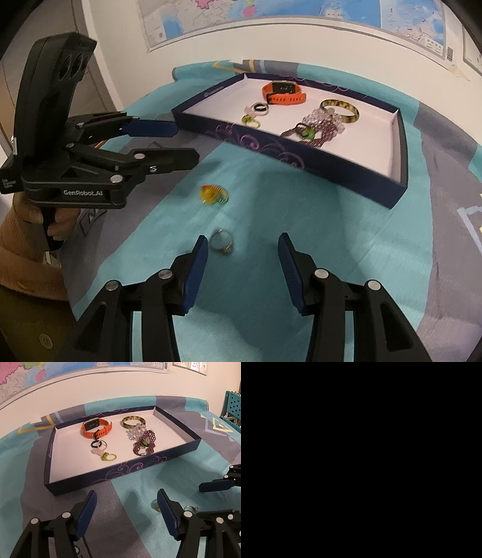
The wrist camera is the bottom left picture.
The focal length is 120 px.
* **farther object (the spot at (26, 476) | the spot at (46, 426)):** The spot at (46, 426).
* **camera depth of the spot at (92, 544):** 0.111 m.
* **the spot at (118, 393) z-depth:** 0.340 m.
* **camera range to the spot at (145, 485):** 0.170 m.
